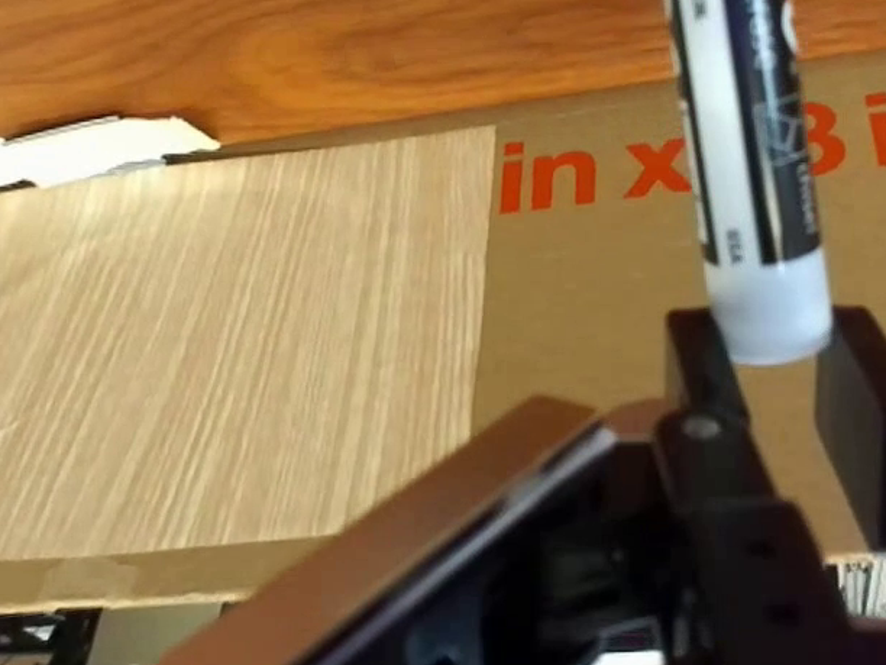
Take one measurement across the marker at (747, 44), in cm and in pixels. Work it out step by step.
Real span ~ 1.7 cm
Edges: (673, 55), (795, 38)
Apparent span = sqrt((795 - 673)**2 + (55 - 38)**2) = 123 px
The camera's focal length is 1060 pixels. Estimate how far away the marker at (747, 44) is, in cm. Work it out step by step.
Depth = focal length * real span / apparent span = 1060 * 1.7 / 123 = 14.7 cm
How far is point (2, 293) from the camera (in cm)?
38.7
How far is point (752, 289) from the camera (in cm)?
16.1
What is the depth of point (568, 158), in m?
0.363
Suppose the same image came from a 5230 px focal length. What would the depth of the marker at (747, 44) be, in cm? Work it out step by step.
Depth = focal length * real span / apparent span = 5230 * 1.7 / 123 = 72.3 cm
